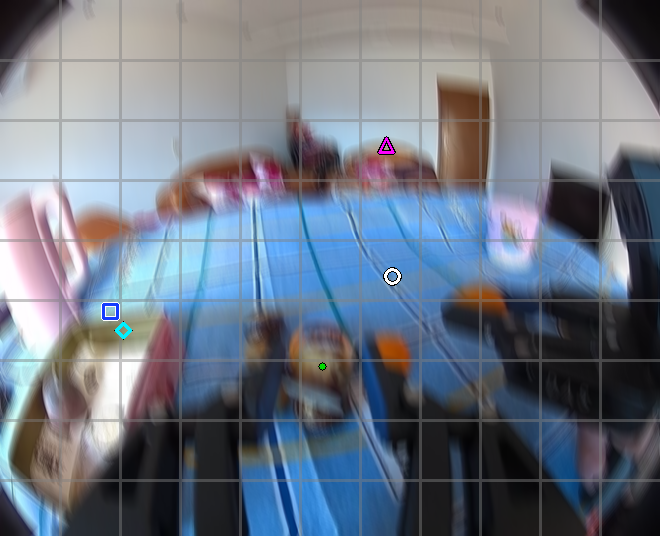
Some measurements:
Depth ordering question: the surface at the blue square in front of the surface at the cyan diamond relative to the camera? no
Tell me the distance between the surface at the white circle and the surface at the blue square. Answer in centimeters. 39.4 cm
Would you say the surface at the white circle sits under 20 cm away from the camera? no
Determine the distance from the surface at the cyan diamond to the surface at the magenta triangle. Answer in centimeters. 430.5 cm
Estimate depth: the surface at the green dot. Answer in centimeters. 10.7 cm
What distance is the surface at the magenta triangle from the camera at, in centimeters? 361.8 cm
